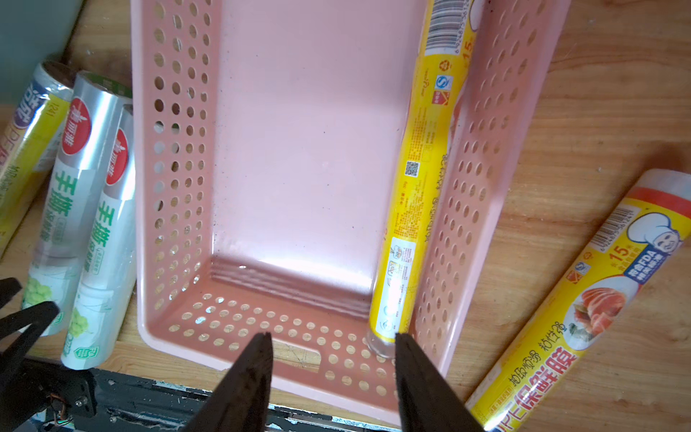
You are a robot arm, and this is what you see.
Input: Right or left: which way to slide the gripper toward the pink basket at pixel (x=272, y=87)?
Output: left
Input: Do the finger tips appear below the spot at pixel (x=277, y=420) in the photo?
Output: no
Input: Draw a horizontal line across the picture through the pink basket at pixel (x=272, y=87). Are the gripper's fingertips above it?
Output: no
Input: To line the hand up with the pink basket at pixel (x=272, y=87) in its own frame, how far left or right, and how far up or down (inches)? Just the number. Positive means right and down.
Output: -2.6, -3.3
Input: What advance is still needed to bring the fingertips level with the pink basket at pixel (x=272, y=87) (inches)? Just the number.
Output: 7.7
